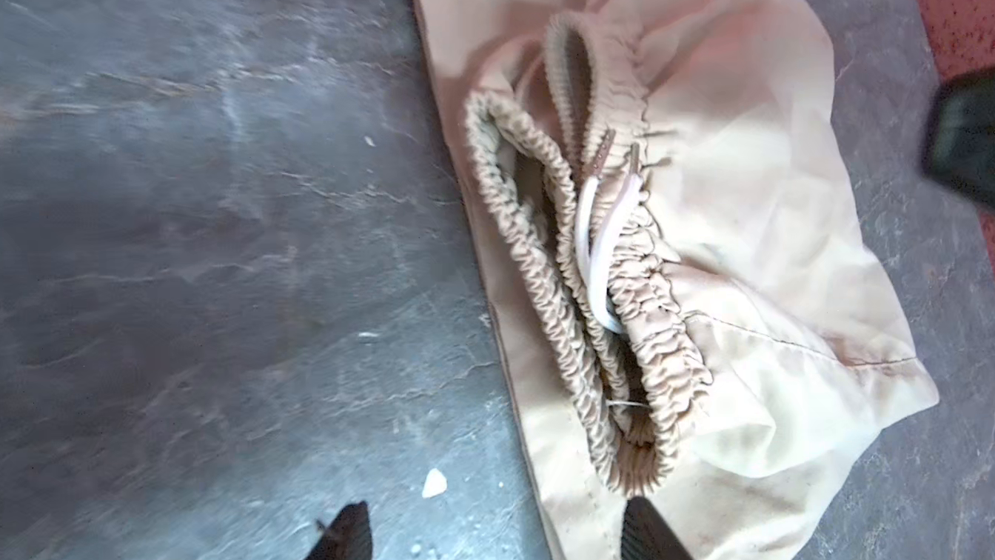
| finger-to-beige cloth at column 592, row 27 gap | 15 cm |
